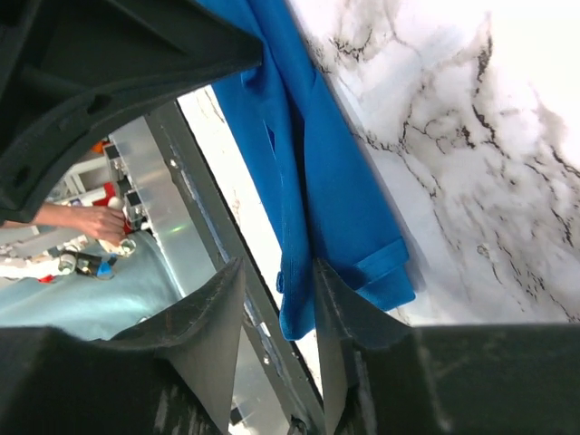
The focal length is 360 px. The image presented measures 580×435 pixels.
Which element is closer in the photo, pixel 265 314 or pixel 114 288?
pixel 265 314

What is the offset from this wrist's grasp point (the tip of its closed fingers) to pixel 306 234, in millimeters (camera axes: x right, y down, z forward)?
(12, -13, 4)

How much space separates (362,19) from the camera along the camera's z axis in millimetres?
118

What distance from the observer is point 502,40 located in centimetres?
8.6

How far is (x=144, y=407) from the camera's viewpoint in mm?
58

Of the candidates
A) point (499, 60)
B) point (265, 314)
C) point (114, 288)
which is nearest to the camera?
point (499, 60)

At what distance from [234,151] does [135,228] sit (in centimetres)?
85.1

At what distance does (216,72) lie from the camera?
5.86 inches

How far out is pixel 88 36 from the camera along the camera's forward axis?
0.12 metres

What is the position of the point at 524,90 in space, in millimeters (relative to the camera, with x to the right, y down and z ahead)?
(57, -32, 86)

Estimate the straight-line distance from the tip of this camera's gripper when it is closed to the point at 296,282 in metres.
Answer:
0.01

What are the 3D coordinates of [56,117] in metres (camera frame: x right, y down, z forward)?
(-0.069, -0.030, 0.103)

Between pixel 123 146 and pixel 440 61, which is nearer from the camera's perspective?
pixel 440 61

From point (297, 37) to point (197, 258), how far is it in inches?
16.30

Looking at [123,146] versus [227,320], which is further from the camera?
[123,146]

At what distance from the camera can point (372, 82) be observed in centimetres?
12.5

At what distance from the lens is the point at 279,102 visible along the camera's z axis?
14.8 cm

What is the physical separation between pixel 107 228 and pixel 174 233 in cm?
24.7

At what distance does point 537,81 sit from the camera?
0.08 m

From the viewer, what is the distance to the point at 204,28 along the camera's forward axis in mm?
148

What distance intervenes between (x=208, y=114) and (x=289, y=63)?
13.9 centimetres

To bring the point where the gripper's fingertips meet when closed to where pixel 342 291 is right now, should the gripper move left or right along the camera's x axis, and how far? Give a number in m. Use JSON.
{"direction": "right", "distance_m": 0.020}

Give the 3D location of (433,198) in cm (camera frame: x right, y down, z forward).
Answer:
(4.9, -0.7, 12.2)

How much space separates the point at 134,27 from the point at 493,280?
157 millimetres

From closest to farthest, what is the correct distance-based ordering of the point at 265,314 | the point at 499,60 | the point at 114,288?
the point at 499,60, the point at 265,314, the point at 114,288

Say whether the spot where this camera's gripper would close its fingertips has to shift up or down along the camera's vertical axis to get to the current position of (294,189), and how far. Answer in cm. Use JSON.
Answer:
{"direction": "up", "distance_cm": 3.2}
